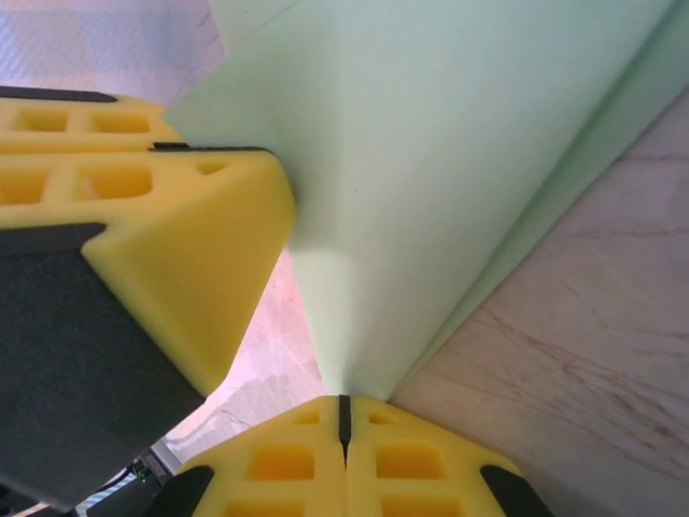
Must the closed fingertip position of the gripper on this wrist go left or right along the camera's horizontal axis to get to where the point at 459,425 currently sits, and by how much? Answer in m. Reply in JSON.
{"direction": "right", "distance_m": 0.020}

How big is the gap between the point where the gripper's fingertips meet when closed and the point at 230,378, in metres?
0.08

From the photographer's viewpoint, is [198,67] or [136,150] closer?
[136,150]

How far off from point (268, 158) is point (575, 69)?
1.81 inches

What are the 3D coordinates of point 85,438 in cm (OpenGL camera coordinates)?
(-3.7, -2.6, -6.1)

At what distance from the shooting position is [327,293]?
0.283ft

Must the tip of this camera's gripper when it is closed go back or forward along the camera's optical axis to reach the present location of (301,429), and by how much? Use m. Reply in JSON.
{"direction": "back", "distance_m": 0.019}

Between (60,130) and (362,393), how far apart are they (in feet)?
0.25

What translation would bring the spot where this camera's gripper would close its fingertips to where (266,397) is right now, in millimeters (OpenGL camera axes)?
(-25, -10, -46)

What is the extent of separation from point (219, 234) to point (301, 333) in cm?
4.9

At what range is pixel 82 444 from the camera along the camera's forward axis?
0.199 ft

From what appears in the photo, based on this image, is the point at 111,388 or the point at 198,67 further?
the point at 198,67

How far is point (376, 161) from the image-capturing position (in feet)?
0.21

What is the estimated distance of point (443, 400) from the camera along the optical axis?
0.07 metres

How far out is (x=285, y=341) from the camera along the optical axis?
11.3 centimetres

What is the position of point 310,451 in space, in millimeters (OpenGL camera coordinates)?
(-5, -31, -68)

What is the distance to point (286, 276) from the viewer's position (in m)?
0.10

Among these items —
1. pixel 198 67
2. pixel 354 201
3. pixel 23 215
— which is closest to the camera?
pixel 23 215

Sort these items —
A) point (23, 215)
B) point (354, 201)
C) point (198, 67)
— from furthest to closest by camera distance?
point (198, 67) > point (354, 201) > point (23, 215)

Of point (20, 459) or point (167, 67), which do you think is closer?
point (20, 459)

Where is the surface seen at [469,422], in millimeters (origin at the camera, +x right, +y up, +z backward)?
(22, -28, -72)

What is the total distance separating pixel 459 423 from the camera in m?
0.07

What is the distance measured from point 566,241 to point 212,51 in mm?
81

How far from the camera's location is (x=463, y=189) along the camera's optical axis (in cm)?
5.6

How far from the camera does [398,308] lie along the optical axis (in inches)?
2.86

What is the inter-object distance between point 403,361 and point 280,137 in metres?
0.05

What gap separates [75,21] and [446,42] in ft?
0.52
